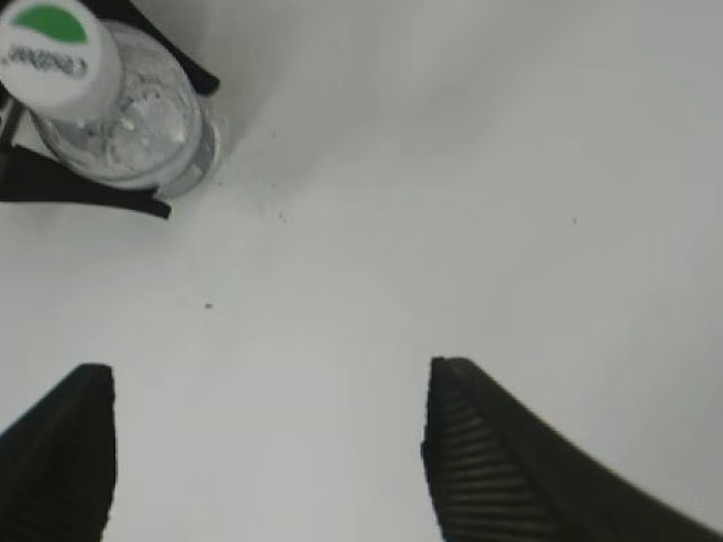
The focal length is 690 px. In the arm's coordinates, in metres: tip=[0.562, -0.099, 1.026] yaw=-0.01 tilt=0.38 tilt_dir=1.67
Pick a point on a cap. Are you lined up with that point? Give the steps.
Cap: at (54, 51)
Spot straight below the gripper: (284, 296)
Offset right in the picture ≈ -0.062 m
Offset up in the picture ≈ 0.082 m
Picture right, in the arm's axes = (cos(yaw), sin(yaw)) = (cos(-0.01), sin(-0.01)) = (1.000, -0.010)
Picture up, in the arm's axes = (-sin(yaw), cos(yaw)) = (0.010, 1.000)
Move = offset right · picture right + offset up · picture up = -0.062 · (1.000, -0.010) + 0.082 · (0.010, 1.000) = (-0.061, 0.083) m
Target = tip + move = (0.562, -0.099) + (-0.061, 0.083) = (0.501, -0.016) m
Distance to move = √((-0.061)² + 0.083²) = 0.103 m
Lined up (within 0.02 m)? 0.103 ≥ 0.02, so no
